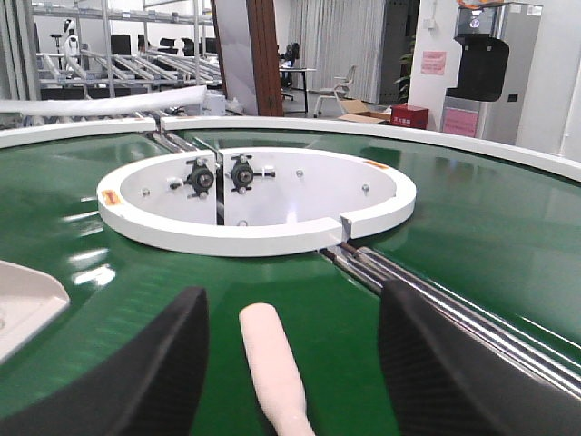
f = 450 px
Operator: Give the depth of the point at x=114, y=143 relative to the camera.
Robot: 138.5 centimeters
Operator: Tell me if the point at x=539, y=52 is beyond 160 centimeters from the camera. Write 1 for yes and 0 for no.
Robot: 1
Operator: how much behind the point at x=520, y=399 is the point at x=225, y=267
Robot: 57.2 centimeters
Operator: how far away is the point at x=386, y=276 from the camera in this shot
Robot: 64.7 centimeters
